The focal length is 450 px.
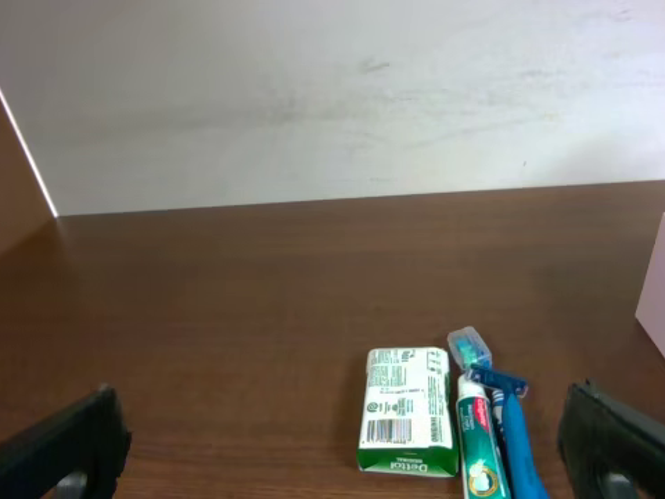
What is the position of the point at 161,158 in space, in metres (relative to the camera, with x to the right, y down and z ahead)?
(-0.240, -0.127, 0.637)

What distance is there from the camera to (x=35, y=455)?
70 millimetres

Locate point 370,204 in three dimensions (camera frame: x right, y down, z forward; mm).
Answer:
(52, -61, 604)

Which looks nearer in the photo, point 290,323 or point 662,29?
point 290,323

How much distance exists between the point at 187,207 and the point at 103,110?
0.168m

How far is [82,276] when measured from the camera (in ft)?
1.738

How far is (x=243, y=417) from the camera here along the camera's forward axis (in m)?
0.318

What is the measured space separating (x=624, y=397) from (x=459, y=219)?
0.285 m

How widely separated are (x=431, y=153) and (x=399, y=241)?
15.0 centimetres

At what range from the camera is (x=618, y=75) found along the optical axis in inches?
20.01

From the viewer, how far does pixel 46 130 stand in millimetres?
638

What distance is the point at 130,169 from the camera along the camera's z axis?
0.652m

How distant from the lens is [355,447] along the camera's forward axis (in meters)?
0.286

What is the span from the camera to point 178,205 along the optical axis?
673 mm

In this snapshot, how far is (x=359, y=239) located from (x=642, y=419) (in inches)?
17.94

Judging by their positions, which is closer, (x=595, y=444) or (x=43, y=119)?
(x=595, y=444)

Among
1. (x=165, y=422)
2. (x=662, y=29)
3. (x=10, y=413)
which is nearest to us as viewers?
(x=165, y=422)

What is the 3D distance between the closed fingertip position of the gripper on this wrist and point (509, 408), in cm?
21.2

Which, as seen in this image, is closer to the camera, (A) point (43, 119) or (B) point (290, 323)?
(B) point (290, 323)

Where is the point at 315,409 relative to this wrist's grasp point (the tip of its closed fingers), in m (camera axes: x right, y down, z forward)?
(-0.014, 0.078, 0.221)

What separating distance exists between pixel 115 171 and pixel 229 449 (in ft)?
1.641

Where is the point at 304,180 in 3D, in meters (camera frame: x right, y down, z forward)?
(-0.039, -0.095, 0.627)

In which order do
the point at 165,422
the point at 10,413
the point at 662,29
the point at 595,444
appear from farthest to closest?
1. the point at 662,29
2. the point at 10,413
3. the point at 165,422
4. the point at 595,444

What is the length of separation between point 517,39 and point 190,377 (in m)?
0.493

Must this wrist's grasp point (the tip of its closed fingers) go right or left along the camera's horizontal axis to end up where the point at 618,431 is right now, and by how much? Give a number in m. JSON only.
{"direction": "right", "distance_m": 0.046}

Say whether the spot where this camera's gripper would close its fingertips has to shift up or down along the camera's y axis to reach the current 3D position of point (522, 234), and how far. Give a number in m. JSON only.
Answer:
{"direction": "up", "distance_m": 0.050}

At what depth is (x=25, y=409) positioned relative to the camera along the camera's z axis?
1.154ft
